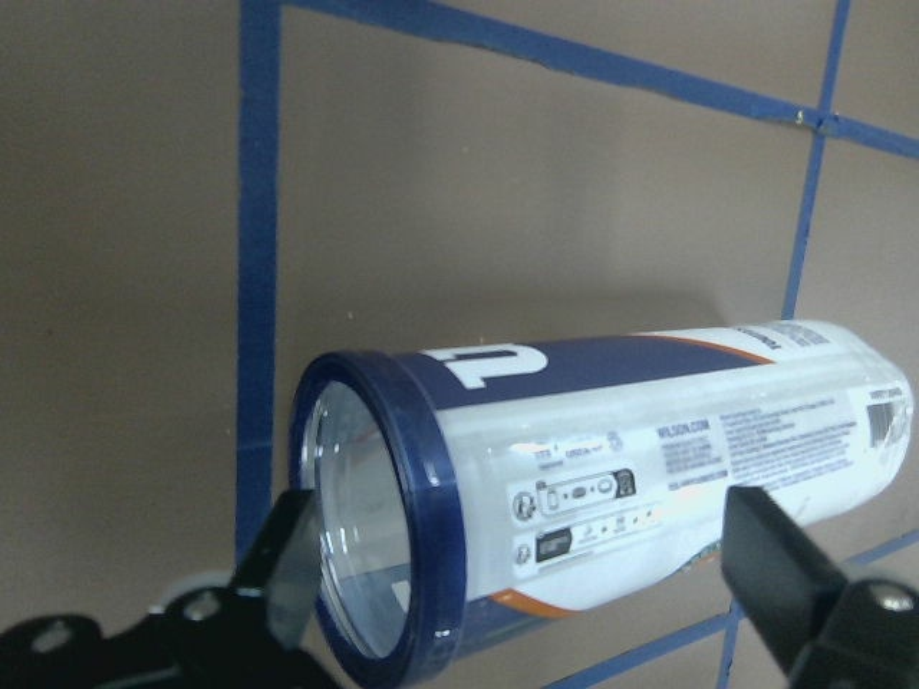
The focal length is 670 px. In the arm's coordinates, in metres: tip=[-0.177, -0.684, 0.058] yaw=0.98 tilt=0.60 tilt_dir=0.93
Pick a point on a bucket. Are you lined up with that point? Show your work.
Bucket: at (618, 474)
Going straight down, the gripper lands at: (519, 505)
Gap right in the picture ≈ 0.016 m
Gap up in the picture ≈ 0.011 m
Picture right, in the arm's axes = (cos(yaw), sin(yaw)) = (cos(0.98), sin(0.98)) = (0.557, 0.830)
Picture up, in the arm's axes = (-sin(yaw), cos(yaw)) = (-0.830, 0.557)
Move = gap right × picture right + gap up × picture up = 0.016 × (0.557, 0.830) + 0.011 × (-0.830, 0.557) = (0.000, 0.019) m
Target = tip + move = (-0.177, -0.684) + (0.000, 0.019) = (-0.177, -0.665) m
Distance to move = √(0.000² + 0.019²) = 0.019 m
Lined up (within 0.02 m)? 0.019 < 0.02, so yes
